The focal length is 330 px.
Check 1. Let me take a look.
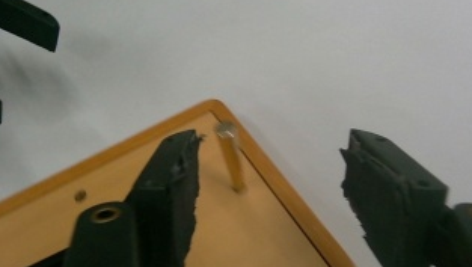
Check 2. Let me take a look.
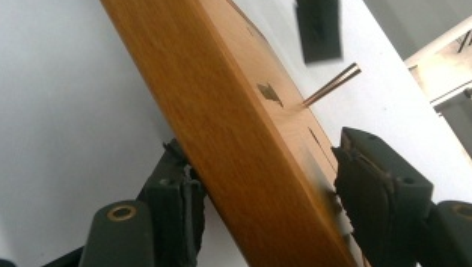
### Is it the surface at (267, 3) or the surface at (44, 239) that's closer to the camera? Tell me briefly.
The surface at (44, 239) sits closer.

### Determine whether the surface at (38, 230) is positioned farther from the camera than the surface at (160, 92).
Yes.

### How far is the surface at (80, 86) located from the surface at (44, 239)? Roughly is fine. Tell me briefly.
Roughly 74 mm in a straight line.

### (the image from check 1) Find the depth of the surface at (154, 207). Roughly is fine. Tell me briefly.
70 mm, roughly.

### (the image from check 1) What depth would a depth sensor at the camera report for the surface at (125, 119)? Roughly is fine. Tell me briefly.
It's about 215 mm away.

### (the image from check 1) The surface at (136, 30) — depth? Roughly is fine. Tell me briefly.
I'd say 275 mm.

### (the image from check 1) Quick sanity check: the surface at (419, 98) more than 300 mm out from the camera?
No.

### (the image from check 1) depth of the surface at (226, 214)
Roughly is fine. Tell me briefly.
146 mm, roughly.

